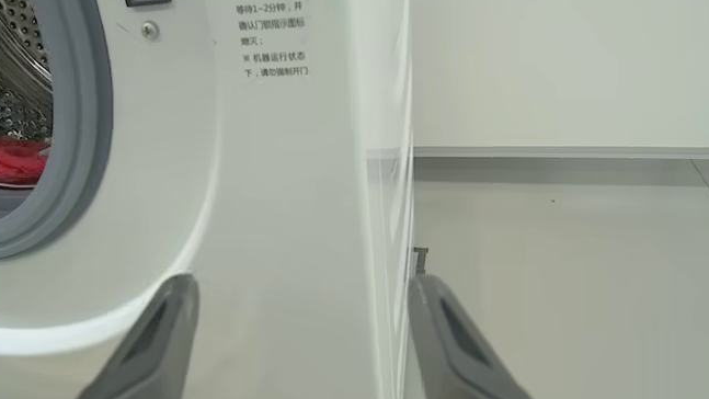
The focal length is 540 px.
Which one is closer up, pixel [608, 392] or pixel [0, 344]?
Comparing how far pixel [608, 392] and pixel [0, 344] are from the camera, the nearer is pixel [0, 344].
Pixel [626, 99] is further than pixel [258, 228] by how much?
Subtracting the depth of pixel [258, 228] from that of pixel [626, 99] gives 54.0cm.
Tell me the distance from the viewpoint to pixel [93, 193].
The camera depth at pixel [93, 193] is 29.1cm.
When you look at this picture and think about how far things are from the camera, which would you say is nearer, pixel [689, 298] or pixel [628, 120]?
Comparing pixel [689, 298] with pixel [628, 120], the nearer to the camera is pixel [689, 298].
What's the spatial distance between pixel [258, 228] and pixel [0, 344]?
The vector from pixel [258, 228] to pixel [0, 344] has a length of 24.7cm.
